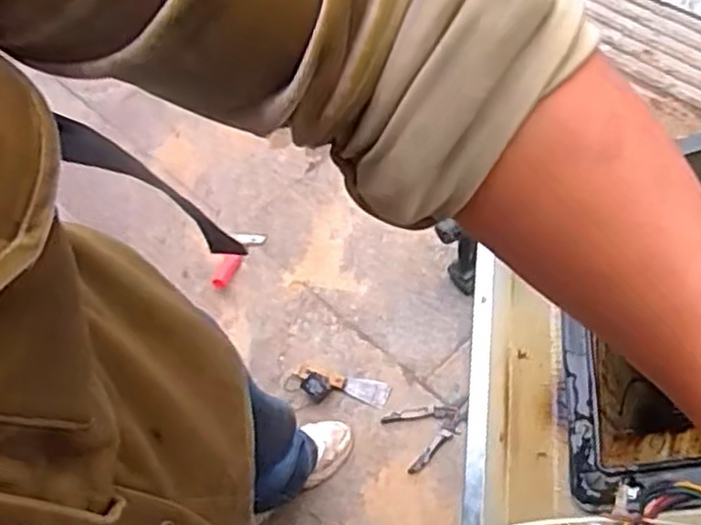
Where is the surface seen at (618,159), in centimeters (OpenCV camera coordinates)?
(8.9, -3.4, 23.0)

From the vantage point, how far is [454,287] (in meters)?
1.440

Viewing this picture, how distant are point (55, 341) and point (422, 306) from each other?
1.201 m

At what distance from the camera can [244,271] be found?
1598 mm

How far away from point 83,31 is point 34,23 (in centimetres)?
1.1

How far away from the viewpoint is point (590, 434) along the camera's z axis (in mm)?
439

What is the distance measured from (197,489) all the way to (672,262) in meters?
0.372

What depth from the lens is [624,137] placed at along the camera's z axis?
232 millimetres

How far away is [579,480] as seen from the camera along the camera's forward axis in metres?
0.421

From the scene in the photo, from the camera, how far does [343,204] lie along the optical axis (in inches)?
64.33

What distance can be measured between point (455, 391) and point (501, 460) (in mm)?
865

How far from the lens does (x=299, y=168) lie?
67.33 inches

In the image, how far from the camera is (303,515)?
4.111 feet

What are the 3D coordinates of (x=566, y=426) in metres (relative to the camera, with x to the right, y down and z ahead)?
(0.143, 0.107, 0.454)

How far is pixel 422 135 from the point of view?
23.4 centimetres

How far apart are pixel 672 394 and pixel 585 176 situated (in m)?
0.086

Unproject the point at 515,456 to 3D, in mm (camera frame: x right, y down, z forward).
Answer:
(110, 128, 461)
